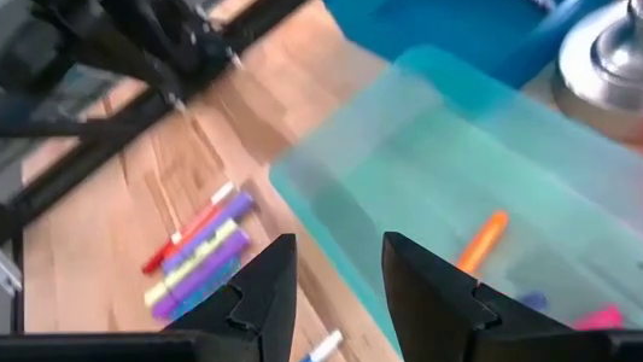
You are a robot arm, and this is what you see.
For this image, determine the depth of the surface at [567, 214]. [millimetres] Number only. 295
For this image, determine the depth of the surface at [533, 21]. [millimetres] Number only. 404
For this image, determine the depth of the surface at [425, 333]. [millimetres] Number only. 77
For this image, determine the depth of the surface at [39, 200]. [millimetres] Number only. 555
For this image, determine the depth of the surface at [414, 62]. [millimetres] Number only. 356
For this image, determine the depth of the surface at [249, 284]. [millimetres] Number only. 74
